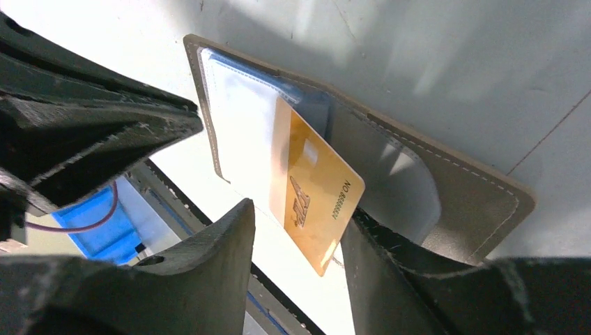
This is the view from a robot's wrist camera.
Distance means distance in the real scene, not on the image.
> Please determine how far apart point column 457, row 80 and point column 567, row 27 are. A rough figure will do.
It's about 1 inch.
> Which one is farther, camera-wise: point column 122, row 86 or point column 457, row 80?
I'd go with point column 122, row 86.
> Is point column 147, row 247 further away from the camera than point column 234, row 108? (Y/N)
Y.
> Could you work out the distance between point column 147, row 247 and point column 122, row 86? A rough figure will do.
Looks like 29 inches.
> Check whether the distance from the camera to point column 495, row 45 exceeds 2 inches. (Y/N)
Y.
